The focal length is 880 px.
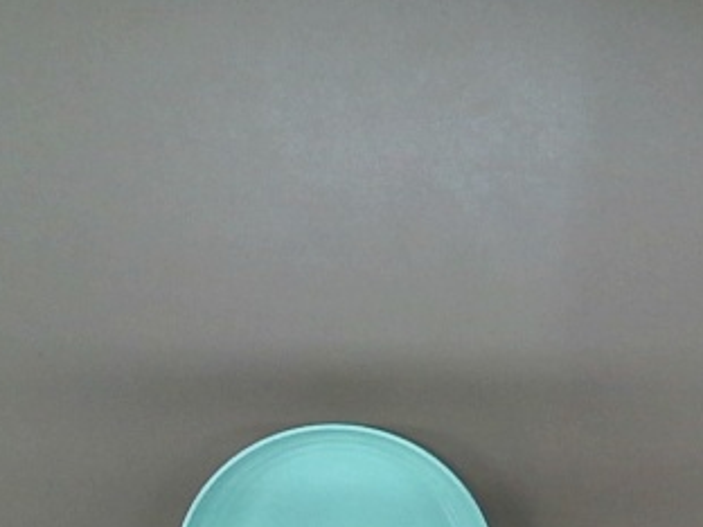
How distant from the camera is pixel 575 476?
1.756ft

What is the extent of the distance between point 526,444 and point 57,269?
1.012ft

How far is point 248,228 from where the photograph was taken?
542 millimetres

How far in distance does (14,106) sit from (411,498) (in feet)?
1.101

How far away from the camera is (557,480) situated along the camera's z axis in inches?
21.11

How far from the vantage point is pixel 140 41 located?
1.776ft

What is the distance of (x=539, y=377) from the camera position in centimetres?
53.5

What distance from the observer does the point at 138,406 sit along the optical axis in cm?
54.9

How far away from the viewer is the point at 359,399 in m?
0.542

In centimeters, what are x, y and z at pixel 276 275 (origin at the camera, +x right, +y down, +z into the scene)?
(-4.5, 0.9, 54.2)

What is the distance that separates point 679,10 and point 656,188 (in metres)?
0.105

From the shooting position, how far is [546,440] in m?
0.536

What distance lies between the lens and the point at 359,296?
1.771 feet

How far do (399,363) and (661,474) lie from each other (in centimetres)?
18.2

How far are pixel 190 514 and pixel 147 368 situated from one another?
3.73 inches

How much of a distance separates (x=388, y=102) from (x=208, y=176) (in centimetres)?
11.7

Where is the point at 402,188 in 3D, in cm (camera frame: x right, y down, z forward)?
(3.2, -4.4, 53.6)

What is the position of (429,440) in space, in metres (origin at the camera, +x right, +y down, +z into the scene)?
(0.049, 0.112, 0.540)
